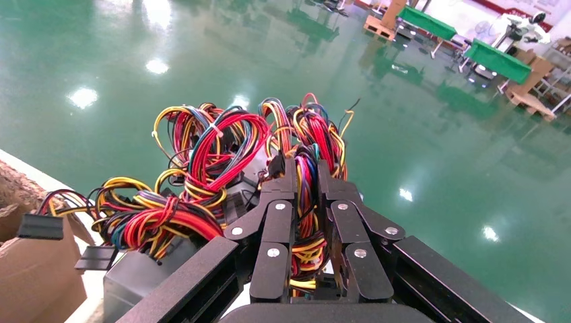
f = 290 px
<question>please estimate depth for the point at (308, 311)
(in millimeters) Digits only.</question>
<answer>63</answer>
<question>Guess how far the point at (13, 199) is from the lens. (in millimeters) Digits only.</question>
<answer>329</answer>
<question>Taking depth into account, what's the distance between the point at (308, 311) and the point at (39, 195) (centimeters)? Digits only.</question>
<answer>37.4</answer>
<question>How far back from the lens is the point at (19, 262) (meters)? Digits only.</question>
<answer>0.280</answer>
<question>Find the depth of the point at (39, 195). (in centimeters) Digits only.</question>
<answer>31.7</answer>
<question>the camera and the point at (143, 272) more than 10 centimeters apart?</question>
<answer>Yes.</answer>
